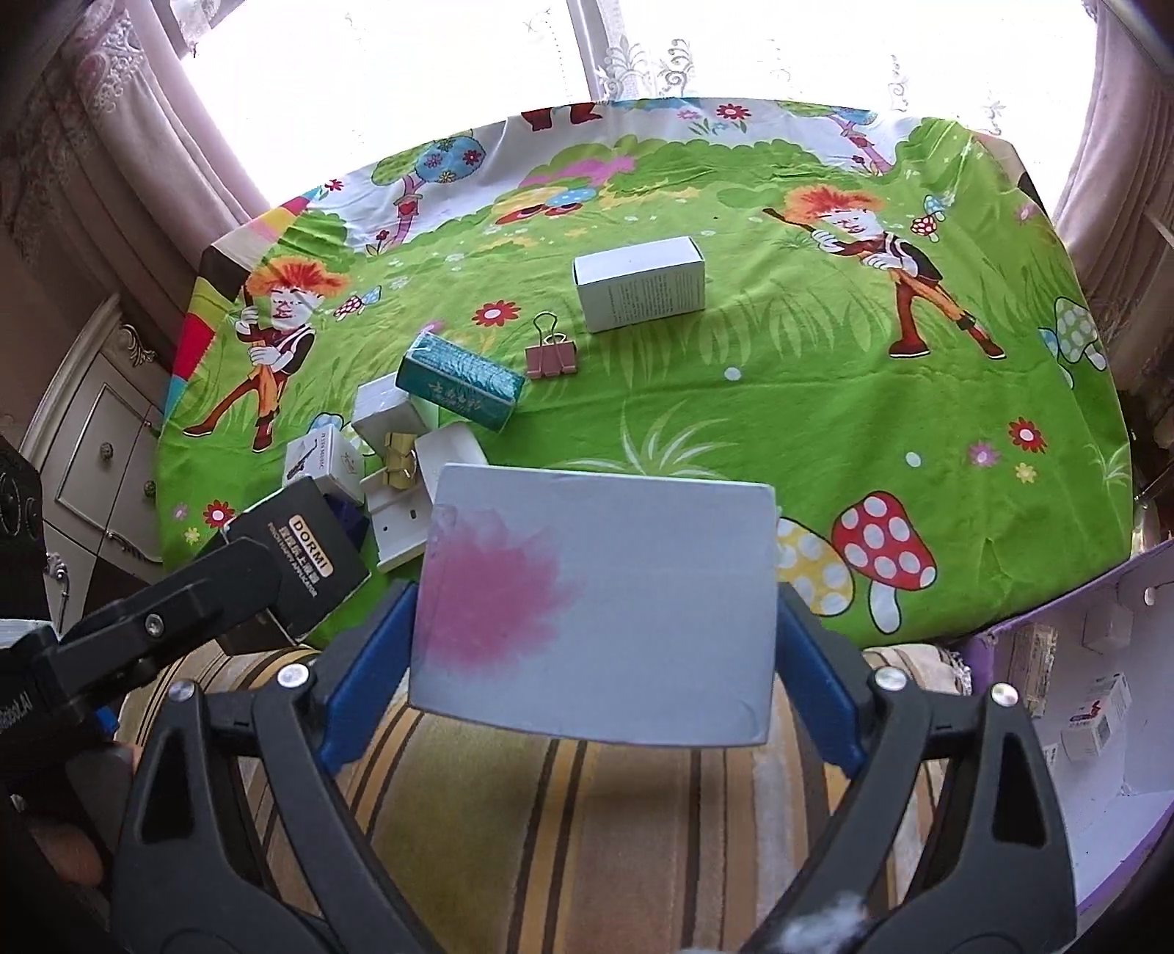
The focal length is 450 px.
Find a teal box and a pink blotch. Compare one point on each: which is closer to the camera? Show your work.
Teal box: at (463, 379), depth ≈ 24.0 cm
Pink blotch: at (491, 596), depth ≈ 9.7 cm
Compare the depths: 9.7 < 24.0
Answer: pink blotch
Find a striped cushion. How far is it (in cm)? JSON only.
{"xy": [588, 845], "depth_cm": 9.1}
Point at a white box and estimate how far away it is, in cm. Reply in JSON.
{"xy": [639, 283], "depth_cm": 27.1}
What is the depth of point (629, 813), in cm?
9.9
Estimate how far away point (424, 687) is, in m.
0.089
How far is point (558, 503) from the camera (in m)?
0.106
